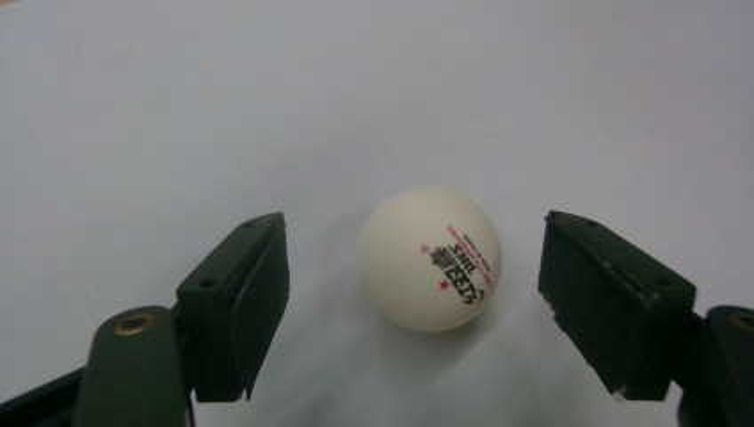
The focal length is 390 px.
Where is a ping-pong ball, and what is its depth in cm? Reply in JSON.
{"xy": [431, 253], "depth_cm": 9.0}
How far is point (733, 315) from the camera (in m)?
0.062
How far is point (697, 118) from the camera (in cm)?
17.9
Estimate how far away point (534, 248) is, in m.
0.136
